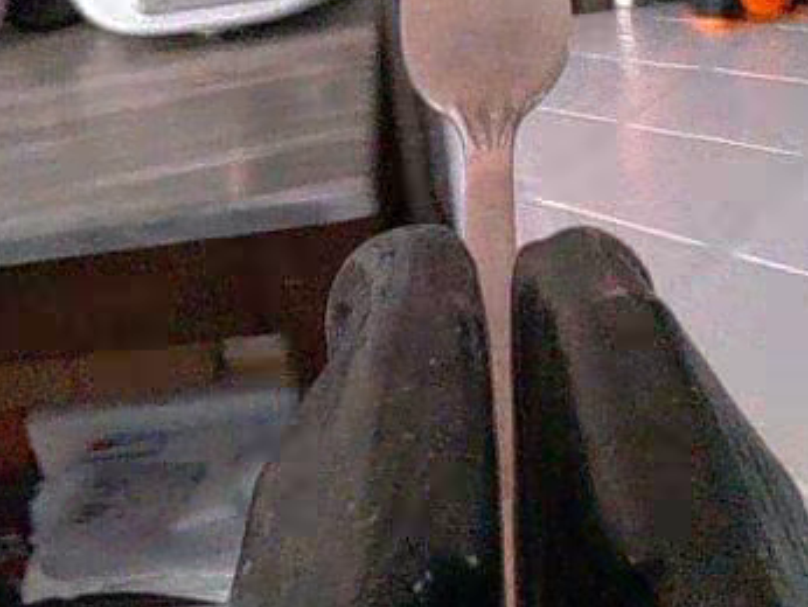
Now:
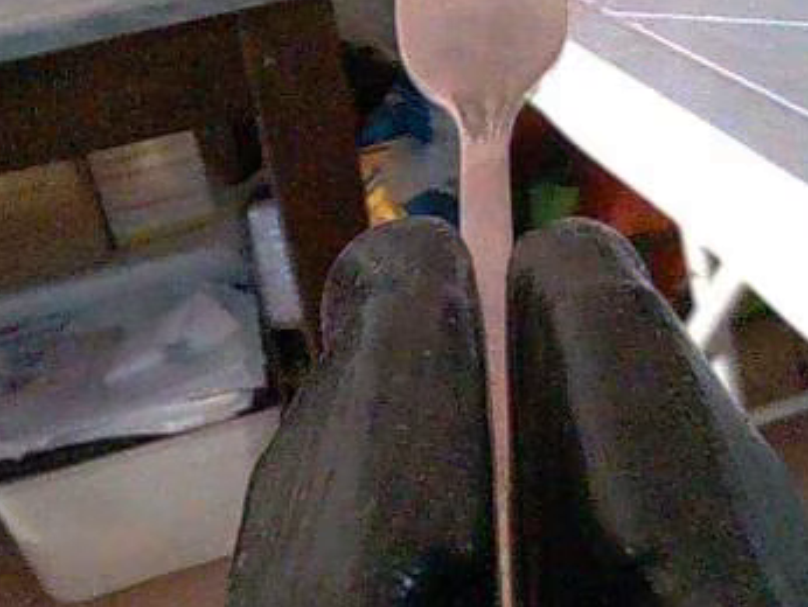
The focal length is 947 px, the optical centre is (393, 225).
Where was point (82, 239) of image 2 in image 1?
[190, 362]
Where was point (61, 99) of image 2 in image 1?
[54, 299]
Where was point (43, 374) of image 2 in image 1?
[118, 506]
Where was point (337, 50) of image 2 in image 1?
hidden
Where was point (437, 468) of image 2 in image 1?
on the gripper
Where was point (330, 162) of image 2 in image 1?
hidden
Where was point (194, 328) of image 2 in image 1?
hidden
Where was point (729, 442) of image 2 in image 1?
on the gripper
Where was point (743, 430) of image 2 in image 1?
on the gripper
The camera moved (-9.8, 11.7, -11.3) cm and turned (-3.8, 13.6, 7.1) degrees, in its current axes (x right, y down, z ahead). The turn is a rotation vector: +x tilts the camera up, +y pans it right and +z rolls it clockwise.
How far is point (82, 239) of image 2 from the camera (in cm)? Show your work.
Same point in image 1: (190, 362)
Lens distortion: small
With the camera's turn undone = (190, 362) rotated by (3.8, -13.6, -7.1) degrees = (-42, 347)
Shift in x = -42 − 82 = -124 px
Pixels from centre = -42 − 393 = -435 px
Depth = (focal length × move right − pixels from centre × move ahead) / shift = (947 × (-9.8) − (-435) × (-11.3)) / (-124) = (-9280.6 − 4915.5) / (-124) = -14196.1 / (-124) = 114.5 cm
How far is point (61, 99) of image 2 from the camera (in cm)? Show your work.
Same point in image 1: (54, 299)
Lens distortion: small
With the camera's turn undone = (54, 299) rotated by (3.8, -13.6, -7.1) degrees = (-216, 302)
Shift in x = -216 − 61 = -277 px
Pixels from centre = -216 − 393 = -609 px
Depth = (focal length × move right − pixels from centre × move ahead) / shift = (947 × (-9.8) − (-609) × (-11.3)) / (-277) = (-9280.6 − 6881.7) / (-277) = -16162.3 / (-277) = 58.3 cm
